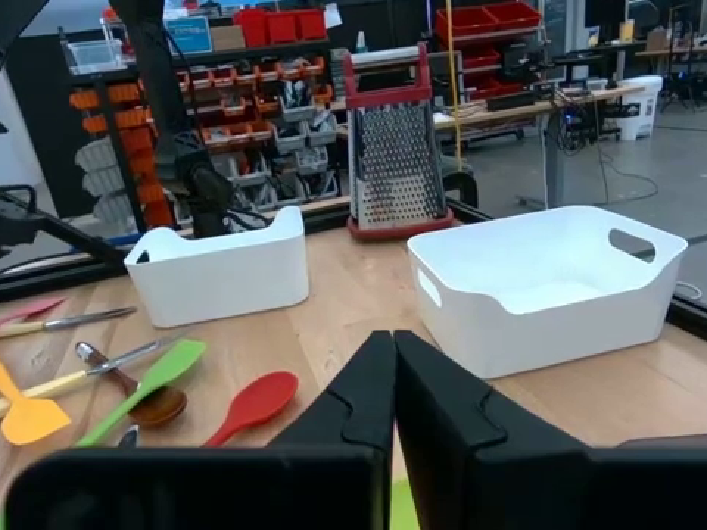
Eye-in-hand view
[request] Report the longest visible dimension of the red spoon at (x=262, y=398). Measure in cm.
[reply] close to 7.2cm
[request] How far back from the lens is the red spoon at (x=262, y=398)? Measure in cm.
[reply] Estimated at 36.9cm.
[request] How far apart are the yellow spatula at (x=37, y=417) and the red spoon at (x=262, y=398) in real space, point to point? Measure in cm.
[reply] About 17.5cm apart.
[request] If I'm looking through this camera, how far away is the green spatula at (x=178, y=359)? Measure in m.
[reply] About 0.428m from the camera.
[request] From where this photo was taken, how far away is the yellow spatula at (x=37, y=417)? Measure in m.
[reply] Its depth is about 0.366m.
